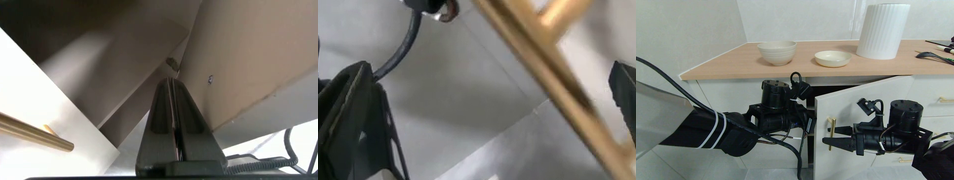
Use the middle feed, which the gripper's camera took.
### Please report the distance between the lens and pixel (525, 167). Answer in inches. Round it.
About 35 inches from the camera.

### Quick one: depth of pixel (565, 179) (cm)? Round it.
81 centimeters or so.

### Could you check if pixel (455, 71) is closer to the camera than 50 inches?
Yes.

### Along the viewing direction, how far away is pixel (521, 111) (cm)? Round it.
Looks like 94 centimeters.

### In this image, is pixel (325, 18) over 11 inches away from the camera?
Yes.

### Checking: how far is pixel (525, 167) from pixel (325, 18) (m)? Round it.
Around 0.63 meters.

